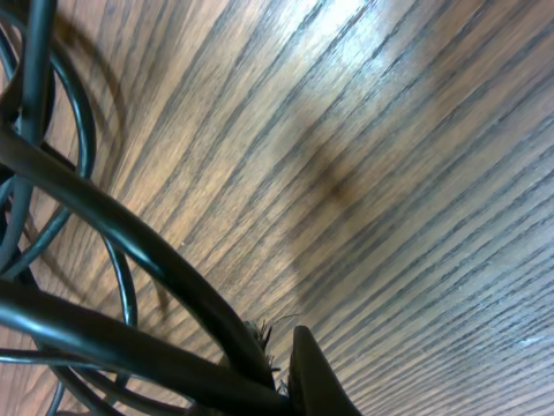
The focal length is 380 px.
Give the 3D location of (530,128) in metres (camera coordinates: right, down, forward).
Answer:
(0.056, -0.017, 0.080)

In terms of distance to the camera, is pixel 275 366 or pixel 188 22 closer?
pixel 188 22

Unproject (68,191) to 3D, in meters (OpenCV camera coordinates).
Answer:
(-0.034, -0.003, 0.061)

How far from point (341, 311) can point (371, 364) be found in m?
0.024

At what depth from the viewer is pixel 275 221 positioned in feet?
0.376

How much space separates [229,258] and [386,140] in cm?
6.5

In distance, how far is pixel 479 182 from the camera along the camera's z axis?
0.089 meters

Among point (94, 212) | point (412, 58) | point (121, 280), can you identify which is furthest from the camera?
point (121, 280)

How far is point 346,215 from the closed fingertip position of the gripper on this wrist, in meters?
0.038

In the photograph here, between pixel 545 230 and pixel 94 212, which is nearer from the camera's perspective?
pixel 94 212

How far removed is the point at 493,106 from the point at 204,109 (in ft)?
0.239

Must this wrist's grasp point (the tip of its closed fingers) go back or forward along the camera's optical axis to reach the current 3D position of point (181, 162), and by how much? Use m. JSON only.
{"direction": "forward", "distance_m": 0.022}

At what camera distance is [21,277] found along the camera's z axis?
16.7 centimetres

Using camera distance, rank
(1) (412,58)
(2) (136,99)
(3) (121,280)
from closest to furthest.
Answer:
1. (1) (412,58)
2. (2) (136,99)
3. (3) (121,280)

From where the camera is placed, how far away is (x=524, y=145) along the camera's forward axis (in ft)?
0.269

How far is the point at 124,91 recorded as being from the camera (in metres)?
0.113

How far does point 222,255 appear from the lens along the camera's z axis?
0.128 metres

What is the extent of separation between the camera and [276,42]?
0.091 m

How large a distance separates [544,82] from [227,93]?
0.242 ft

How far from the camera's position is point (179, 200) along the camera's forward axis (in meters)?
0.124

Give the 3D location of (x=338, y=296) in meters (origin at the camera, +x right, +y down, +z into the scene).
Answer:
(0.020, 0.028, 0.119)

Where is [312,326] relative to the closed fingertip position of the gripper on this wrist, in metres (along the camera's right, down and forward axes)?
(0.010, 0.006, 0.034)

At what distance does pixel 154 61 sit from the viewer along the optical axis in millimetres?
105

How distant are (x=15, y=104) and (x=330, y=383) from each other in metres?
0.116

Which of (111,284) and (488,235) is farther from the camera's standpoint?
(111,284)

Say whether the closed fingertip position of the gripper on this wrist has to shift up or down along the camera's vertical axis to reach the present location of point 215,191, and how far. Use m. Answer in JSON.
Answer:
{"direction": "up", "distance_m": 0.040}

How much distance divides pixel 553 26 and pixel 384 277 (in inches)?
2.84
